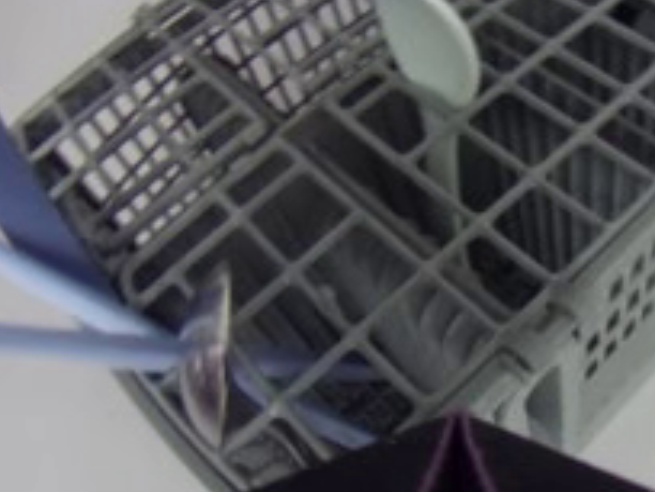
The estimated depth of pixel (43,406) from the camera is 291 millimeters.
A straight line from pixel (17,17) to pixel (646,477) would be 490 millimeters long.
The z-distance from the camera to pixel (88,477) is 267 millimeters.
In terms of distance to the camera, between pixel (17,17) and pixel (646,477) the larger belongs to pixel (17,17).
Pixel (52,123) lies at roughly 180 millimeters from the camera.
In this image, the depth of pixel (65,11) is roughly 462 millimeters.
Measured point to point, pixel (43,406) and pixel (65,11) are 288 millimeters apart.
